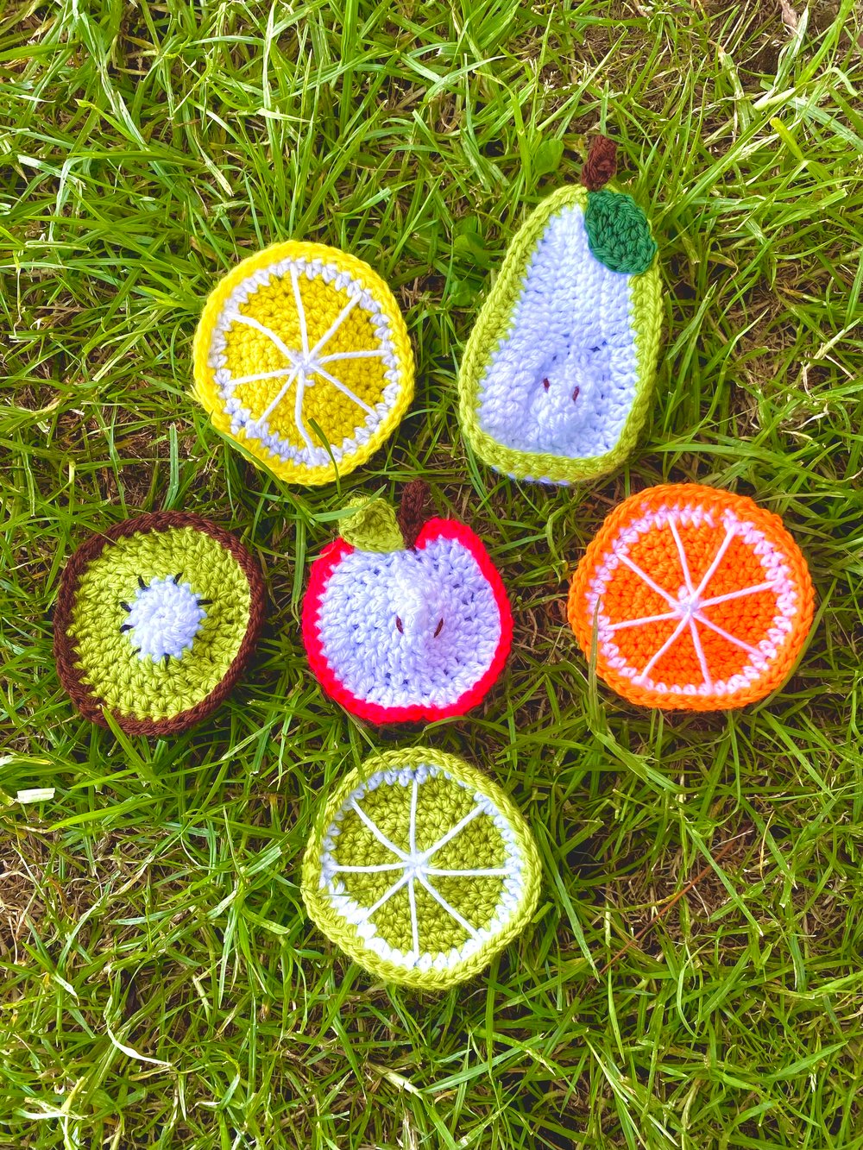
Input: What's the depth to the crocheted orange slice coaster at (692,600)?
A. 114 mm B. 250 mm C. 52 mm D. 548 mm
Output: D
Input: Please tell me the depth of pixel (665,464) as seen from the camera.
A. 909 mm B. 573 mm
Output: B
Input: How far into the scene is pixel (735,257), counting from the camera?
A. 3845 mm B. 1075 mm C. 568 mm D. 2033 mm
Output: C
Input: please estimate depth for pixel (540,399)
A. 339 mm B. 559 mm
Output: B
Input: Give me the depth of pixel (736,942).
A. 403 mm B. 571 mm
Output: B
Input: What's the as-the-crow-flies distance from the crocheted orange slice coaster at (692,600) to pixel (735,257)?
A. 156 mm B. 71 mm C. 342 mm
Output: A
